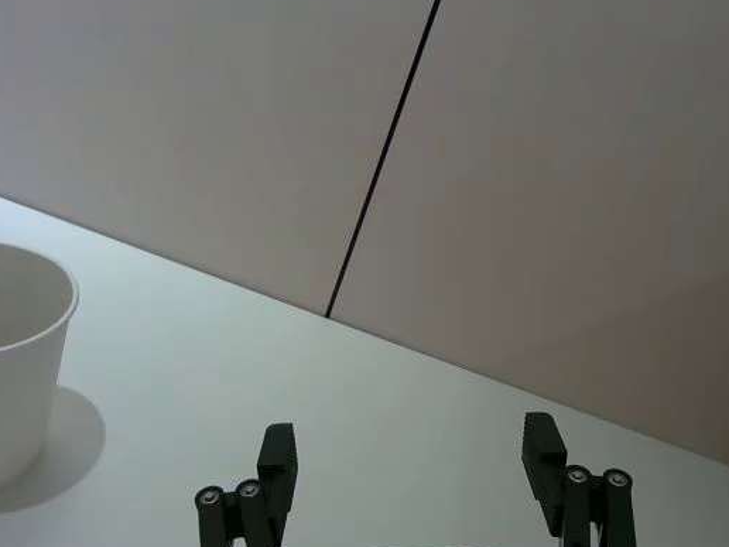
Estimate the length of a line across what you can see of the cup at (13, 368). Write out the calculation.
Real size ≈ 12.8 cm
Endpoints: (13, 246), (13, 479)
Size in the image = 479 − 246 = 233 px
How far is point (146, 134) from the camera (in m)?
0.47
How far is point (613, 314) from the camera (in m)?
0.49
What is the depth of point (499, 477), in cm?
44.5
